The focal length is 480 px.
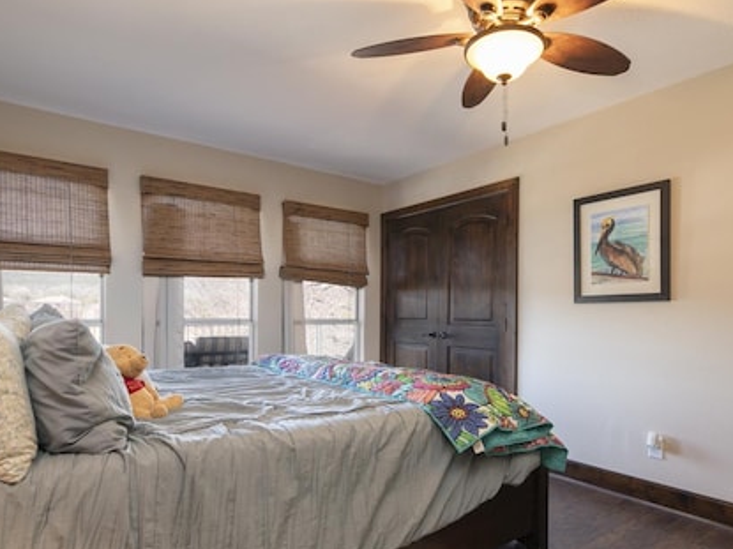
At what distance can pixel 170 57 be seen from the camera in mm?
2704

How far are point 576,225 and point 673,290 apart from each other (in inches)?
30.0

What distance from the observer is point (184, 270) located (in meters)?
3.78

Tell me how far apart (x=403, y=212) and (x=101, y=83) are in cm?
258

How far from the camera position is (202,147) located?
402 centimetres

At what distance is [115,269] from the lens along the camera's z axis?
3.58m

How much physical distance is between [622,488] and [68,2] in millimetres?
3859

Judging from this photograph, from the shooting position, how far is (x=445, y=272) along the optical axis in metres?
4.22

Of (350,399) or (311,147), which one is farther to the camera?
(311,147)

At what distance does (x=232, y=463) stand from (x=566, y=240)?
272cm

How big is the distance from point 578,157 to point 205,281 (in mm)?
2968

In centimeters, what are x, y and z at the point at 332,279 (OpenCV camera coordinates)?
(-30, 7, 456)

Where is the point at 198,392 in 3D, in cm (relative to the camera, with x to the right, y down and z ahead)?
(-79, 57, 230)

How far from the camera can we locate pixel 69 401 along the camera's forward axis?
1.28 m

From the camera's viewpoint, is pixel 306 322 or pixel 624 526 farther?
pixel 306 322

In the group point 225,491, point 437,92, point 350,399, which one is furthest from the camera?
point 437,92

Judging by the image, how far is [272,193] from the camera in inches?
170

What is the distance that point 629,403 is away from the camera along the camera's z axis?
9.26 ft

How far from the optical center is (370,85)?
293cm

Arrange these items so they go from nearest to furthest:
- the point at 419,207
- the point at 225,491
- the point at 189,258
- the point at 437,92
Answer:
the point at 225,491 < the point at 437,92 < the point at 189,258 < the point at 419,207

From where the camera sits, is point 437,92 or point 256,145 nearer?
point 437,92

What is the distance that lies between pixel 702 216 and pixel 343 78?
7.14ft

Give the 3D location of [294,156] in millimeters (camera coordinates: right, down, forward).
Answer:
(-604, -998, 4259)
